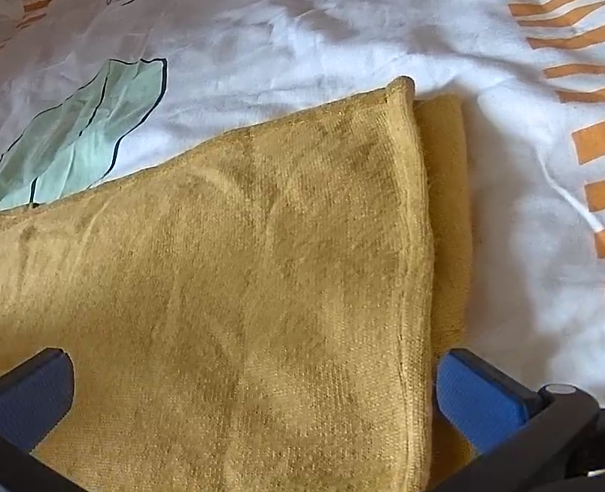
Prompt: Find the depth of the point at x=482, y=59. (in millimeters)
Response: 284mm.

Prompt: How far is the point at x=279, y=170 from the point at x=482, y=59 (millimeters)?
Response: 129mm.

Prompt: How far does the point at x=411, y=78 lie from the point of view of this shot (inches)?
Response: 11.7in.

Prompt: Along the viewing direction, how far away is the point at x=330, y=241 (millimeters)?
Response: 222mm.

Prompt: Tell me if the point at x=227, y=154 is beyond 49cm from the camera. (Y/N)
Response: N.

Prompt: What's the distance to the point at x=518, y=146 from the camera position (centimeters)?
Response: 23.3cm.

